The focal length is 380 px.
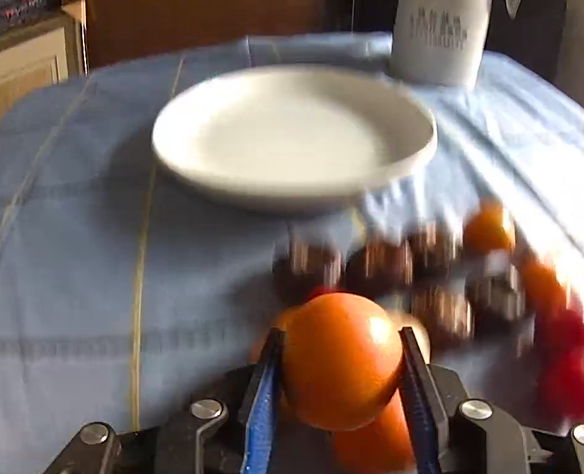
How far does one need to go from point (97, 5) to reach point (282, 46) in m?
0.79

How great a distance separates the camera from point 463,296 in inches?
8.13

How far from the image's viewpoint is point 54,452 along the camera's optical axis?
0.15 meters

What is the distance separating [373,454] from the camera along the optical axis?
4.99 inches

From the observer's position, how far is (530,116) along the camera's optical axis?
1.434ft

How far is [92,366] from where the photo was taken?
0.627ft

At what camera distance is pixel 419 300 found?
0.20 metres

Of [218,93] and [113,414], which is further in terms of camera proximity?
[218,93]

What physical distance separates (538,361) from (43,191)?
0.43m

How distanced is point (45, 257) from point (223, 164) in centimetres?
17.3

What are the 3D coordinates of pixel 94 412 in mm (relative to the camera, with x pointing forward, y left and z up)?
(170, 111, -93)

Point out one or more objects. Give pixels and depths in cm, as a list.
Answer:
- smooth round orange fruit (341,357): 9.5 cm
- wide white ceramic plate (293,136): 36.1 cm

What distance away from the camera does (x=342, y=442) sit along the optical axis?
5.26 inches

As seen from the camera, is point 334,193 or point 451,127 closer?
point 334,193

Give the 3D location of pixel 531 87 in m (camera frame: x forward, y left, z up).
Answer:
(0.511, -0.397, 0.261)

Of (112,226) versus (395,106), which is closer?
(112,226)

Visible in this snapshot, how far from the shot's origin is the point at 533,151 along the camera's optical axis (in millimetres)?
365

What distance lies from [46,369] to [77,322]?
0.127 feet
